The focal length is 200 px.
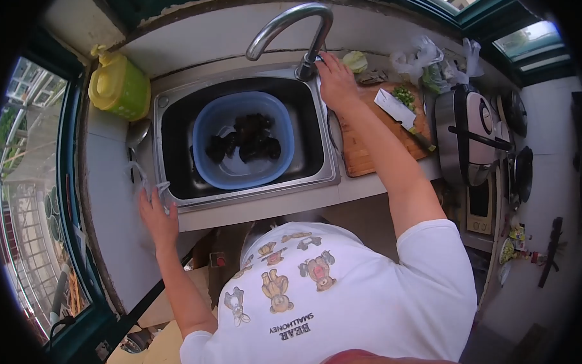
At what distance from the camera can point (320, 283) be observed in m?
0.234

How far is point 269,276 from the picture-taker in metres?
0.264

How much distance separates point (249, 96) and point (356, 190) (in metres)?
0.463

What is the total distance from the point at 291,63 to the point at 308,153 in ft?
1.044

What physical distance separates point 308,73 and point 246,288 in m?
0.549

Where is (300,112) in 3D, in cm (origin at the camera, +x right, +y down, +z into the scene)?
(3.5, -25.4, 69.4)

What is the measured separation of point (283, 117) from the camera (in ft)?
2.020

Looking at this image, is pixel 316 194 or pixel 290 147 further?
pixel 290 147

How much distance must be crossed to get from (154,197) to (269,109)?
467 mm

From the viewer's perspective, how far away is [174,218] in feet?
1.282

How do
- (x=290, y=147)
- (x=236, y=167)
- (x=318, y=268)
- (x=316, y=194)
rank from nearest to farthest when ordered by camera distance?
(x=318, y=268) → (x=316, y=194) → (x=290, y=147) → (x=236, y=167)

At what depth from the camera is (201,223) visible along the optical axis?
1.602 feet

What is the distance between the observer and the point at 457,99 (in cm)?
42.4

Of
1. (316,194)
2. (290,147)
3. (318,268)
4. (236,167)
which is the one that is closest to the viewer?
(318,268)

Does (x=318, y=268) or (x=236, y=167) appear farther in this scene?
(x=236, y=167)

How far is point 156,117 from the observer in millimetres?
474

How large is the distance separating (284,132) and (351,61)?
314 millimetres

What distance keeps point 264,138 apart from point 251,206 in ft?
0.930

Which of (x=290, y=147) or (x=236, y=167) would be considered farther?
(x=236, y=167)

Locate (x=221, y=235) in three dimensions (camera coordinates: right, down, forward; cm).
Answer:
(-45.4, 35.0, 120.2)

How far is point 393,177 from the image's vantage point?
331mm

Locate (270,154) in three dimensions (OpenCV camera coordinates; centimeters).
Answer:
(-7.3, -9.5, 68.0)

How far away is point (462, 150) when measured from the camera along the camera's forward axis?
0.435m
